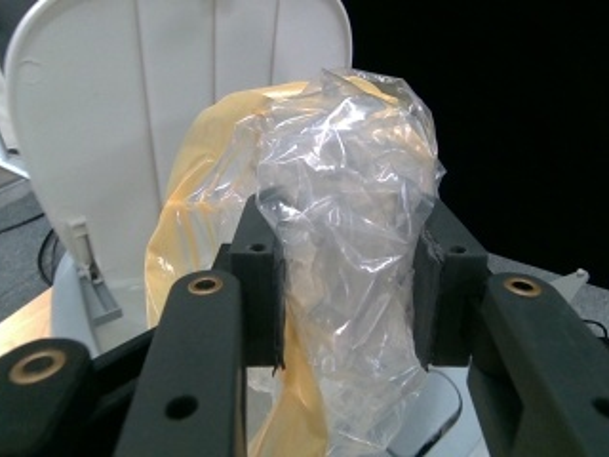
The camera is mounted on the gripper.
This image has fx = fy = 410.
[INFO] estimated depth of the spot at pixel <446, 244>: 85 millimetres.
[INFO] nearer item, the spot at pixel <63, 278> vs the spot at pixel <42, 157>: The spot at pixel <42, 157>.
[INFO] the spot at pixel <90, 265> camera depth: 196 millimetres.
[INFO] the spot at pixel <42, 157> distance from the spot at pixel <113, 385>: 125 millimetres.
[INFO] the spot at pixel <63, 278>–the spot at pixel <265, 229> distance: 145 millimetres.
[INFO] the spot at pixel <265, 229> distance from viewpoint: 92 millimetres.
[INFO] the spot at pixel <113, 385> z distance from camera: 69 millimetres.
[INFO] the spot at pixel <172, 120> z-depth: 188 millimetres.
